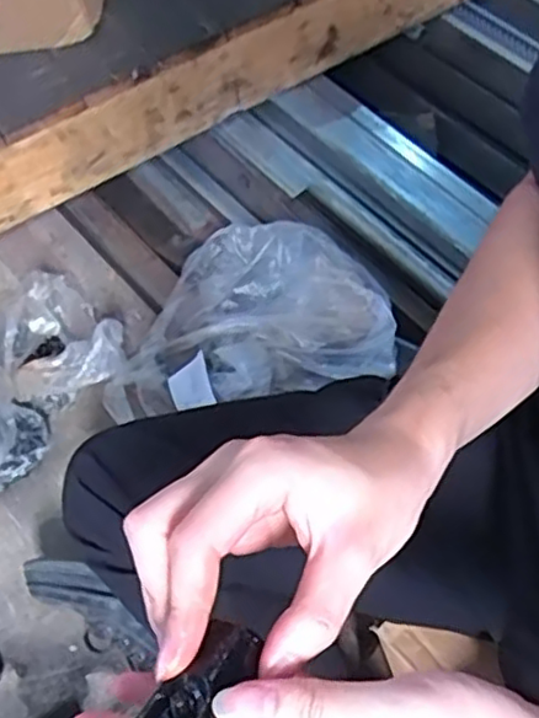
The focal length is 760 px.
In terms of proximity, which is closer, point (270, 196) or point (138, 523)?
point (138, 523)

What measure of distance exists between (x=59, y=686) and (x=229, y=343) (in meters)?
0.36

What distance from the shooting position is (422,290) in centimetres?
83.0

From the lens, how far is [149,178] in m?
0.97

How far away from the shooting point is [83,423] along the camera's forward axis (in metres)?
0.81

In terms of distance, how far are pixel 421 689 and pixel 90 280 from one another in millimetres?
760

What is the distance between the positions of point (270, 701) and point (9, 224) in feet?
2.45

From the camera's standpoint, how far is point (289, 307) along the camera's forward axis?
77.4 cm

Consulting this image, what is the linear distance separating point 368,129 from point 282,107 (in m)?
0.12

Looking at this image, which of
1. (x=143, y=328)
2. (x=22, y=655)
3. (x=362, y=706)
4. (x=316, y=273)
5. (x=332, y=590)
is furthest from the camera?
(x=143, y=328)

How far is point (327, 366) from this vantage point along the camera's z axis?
0.71 metres

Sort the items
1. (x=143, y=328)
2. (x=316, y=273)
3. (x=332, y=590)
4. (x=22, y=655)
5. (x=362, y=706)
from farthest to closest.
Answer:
(x=143, y=328) → (x=316, y=273) → (x=22, y=655) → (x=332, y=590) → (x=362, y=706)

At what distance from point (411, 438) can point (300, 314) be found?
44.7 cm

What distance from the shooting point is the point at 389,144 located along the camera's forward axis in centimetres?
92.1

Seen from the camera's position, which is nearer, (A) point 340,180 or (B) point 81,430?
(B) point 81,430

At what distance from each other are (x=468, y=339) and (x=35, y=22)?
2.210 ft

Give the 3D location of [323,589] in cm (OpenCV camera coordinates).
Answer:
(1.9, 8.4, 26.6)

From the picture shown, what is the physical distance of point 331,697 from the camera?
0.788 ft

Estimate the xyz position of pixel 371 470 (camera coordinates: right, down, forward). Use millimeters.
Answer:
(40, 44, 295)

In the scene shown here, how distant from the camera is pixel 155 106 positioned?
34.66 inches

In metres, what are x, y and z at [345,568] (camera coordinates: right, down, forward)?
(0.028, 0.078, 0.271)

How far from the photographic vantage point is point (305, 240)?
76.0 centimetres
